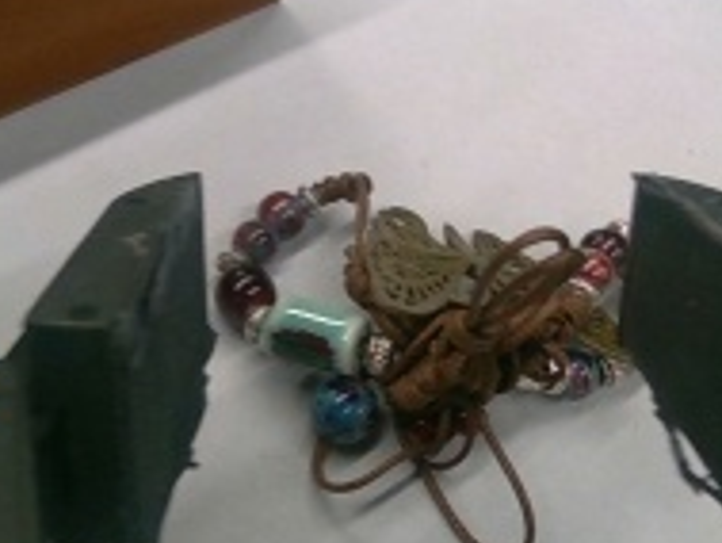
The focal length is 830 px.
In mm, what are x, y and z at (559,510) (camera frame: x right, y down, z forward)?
(29, 35, 124)

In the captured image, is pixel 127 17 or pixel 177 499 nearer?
pixel 177 499

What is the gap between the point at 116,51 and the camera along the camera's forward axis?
15.4 cm

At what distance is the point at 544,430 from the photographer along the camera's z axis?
131 mm

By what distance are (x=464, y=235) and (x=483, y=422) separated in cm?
3.9

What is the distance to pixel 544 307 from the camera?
0.392ft

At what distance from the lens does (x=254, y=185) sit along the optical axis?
5.84 inches

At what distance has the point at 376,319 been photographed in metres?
0.120

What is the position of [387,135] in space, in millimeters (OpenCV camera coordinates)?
(5, -26, 160)

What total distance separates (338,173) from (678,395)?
0.265 feet

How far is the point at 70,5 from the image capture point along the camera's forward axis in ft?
0.453

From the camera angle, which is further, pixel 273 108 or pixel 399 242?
pixel 273 108

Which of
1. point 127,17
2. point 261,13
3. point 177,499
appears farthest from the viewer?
point 261,13

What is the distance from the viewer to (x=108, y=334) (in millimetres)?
66

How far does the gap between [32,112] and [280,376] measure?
0.227ft

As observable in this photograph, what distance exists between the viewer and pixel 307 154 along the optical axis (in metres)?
0.154

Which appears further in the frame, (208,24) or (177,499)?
(208,24)

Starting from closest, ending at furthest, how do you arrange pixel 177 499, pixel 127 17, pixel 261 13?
pixel 177 499 → pixel 127 17 → pixel 261 13

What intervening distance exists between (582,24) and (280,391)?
0.378ft

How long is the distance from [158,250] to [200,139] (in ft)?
0.254

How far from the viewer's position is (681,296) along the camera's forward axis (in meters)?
0.087

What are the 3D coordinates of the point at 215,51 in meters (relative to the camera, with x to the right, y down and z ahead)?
(-0.030, -0.045, 0.165)
